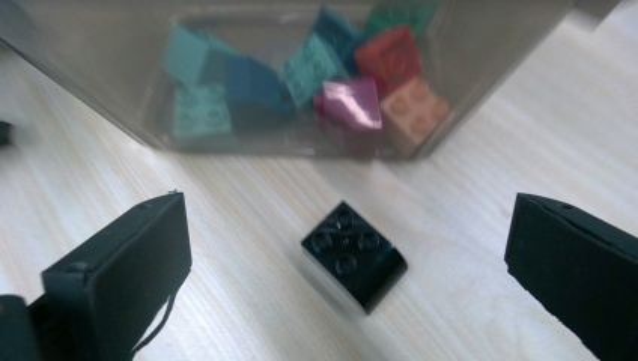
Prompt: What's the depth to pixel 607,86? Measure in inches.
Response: It's 9 inches away.

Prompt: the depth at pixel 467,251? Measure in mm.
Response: 178 millimetres or so.

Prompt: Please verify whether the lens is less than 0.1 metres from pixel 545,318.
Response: nope

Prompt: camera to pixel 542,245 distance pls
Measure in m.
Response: I'd estimate 0.08 metres.

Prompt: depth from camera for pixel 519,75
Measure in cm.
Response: About 23 centimetres.

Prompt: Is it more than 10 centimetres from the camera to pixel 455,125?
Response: yep

